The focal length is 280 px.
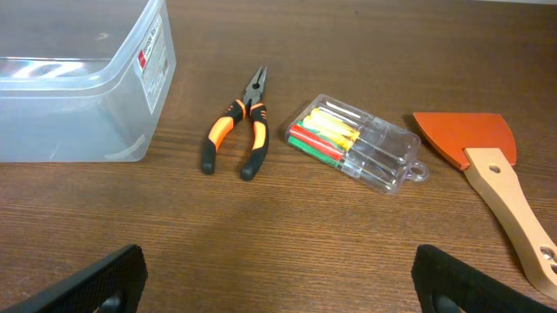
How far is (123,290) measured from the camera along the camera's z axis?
8.3cm

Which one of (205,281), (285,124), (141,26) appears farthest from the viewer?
(285,124)

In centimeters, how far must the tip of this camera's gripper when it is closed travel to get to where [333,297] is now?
12.8

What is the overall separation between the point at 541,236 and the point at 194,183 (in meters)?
0.279

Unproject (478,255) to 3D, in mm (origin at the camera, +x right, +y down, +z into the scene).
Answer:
(159, 79, 220)

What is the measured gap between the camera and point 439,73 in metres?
0.374

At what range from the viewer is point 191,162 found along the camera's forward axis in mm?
266

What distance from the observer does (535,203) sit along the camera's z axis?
25.3cm

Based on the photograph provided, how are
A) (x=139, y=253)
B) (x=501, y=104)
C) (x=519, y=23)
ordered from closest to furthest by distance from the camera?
(x=139, y=253) < (x=501, y=104) < (x=519, y=23)

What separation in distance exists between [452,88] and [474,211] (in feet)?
0.596

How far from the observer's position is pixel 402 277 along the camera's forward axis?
20.7 centimetres

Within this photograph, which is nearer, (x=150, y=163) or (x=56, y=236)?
(x=56, y=236)

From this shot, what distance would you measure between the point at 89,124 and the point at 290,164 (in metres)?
0.169

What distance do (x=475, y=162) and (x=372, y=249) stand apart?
0.443 ft

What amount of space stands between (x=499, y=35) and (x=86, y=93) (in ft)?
1.875

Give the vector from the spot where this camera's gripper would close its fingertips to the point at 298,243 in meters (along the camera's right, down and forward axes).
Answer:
(0.018, 0.034, 0.126)

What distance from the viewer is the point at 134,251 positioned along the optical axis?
0.294ft

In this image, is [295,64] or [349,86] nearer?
[349,86]

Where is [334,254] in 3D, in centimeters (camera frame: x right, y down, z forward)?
(4.5, 7.6, 21.6)

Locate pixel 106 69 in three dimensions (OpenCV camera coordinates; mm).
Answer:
(-112, -57, 186)

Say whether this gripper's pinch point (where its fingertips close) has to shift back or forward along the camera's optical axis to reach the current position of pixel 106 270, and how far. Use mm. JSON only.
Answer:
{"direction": "back", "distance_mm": 20}

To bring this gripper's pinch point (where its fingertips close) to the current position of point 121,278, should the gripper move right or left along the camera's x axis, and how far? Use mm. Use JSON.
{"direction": "left", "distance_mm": 45}

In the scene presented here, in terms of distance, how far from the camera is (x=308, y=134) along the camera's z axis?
0.905ft

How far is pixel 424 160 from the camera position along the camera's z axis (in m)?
0.279

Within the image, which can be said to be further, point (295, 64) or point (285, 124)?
point (295, 64)

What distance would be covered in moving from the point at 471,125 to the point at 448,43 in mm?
202

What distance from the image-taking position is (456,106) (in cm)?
33.2
